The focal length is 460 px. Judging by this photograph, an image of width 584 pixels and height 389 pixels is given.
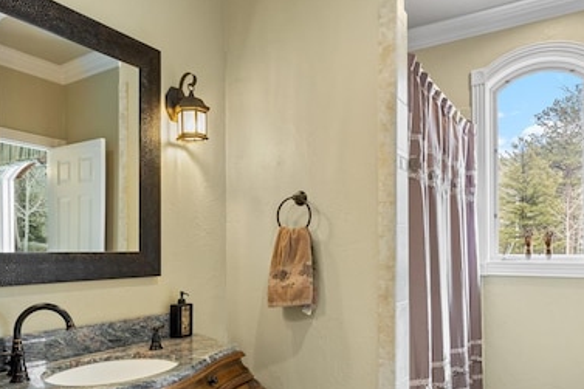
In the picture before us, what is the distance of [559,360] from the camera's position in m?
2.97

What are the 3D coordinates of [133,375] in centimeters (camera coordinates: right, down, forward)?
(-54, 62, 148)

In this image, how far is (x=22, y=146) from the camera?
59.4 inches

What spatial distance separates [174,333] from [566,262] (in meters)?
2.55

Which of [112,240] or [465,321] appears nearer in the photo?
[112,240]

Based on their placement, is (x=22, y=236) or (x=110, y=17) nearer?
(x=22, y=236)

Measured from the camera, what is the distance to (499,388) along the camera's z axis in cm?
314

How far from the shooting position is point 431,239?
234cm

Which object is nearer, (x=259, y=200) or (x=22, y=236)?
(x=22, y=236)

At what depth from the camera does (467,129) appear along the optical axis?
315cm

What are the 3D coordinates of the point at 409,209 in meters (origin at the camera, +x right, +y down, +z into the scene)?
(0.54, 0.08, 2.16)

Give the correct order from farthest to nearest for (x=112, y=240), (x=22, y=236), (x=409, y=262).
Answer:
(x=409, y=262) > (x=112, y=240) > (x=22, y=236)

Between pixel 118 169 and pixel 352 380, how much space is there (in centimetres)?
129

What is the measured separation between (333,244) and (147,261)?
794mm

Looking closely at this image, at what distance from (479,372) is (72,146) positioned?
2.81m

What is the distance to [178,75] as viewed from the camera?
2127mm

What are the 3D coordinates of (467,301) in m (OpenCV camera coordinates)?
(1.09, 0.68, 2.88)

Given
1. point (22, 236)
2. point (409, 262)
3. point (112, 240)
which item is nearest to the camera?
point (22, 236)

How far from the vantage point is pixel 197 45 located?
7.38 feet

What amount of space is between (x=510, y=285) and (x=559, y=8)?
1.84 m

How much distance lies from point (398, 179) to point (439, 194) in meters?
0.66

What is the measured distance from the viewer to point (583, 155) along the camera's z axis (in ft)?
10.2

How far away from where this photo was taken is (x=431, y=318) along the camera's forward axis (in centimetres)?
223
